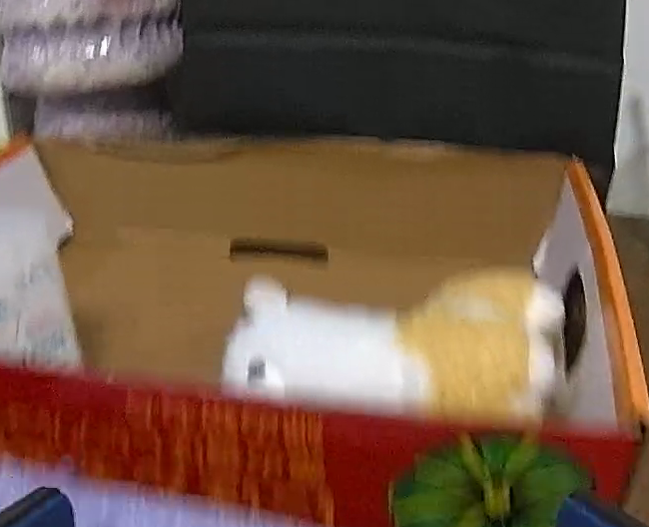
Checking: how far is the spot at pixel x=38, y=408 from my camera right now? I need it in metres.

about 0.221 m

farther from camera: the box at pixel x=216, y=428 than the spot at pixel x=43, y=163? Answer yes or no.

no

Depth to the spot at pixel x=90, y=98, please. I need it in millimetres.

about 462 mm

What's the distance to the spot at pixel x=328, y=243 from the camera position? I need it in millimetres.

about 432 mm

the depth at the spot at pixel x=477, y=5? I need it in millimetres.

about 388 mm

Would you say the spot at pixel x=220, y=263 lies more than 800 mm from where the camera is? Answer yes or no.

no

